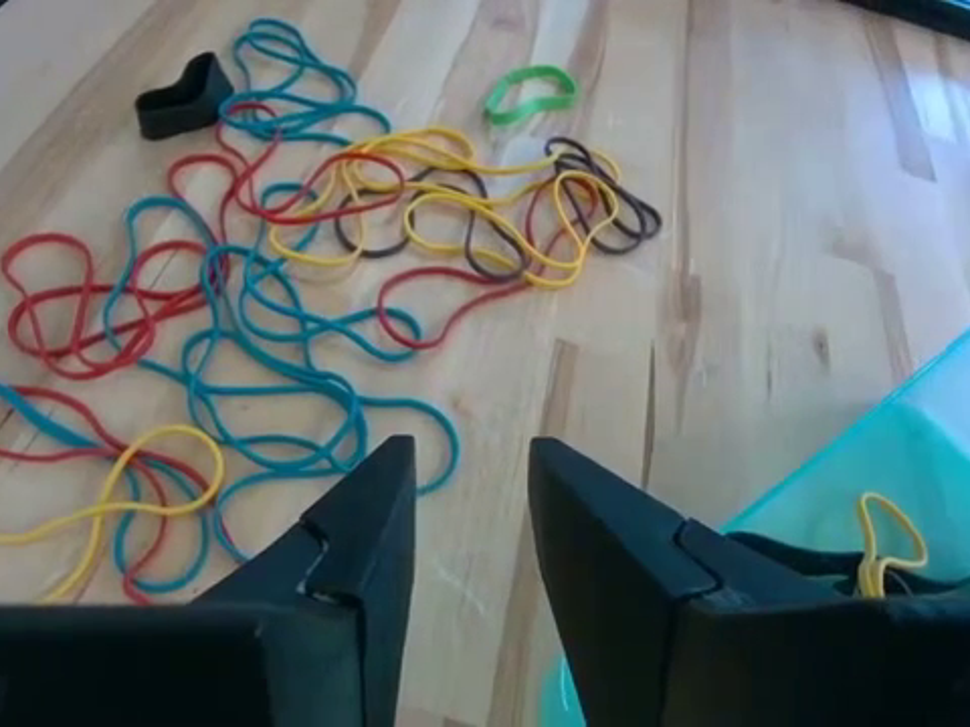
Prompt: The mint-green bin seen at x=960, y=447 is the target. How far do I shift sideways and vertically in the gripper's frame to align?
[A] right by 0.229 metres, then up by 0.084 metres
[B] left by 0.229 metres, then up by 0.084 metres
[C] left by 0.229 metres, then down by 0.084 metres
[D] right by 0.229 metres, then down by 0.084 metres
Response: D

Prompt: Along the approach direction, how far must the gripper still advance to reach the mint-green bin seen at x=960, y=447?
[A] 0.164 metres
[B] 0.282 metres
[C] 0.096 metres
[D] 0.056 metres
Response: A

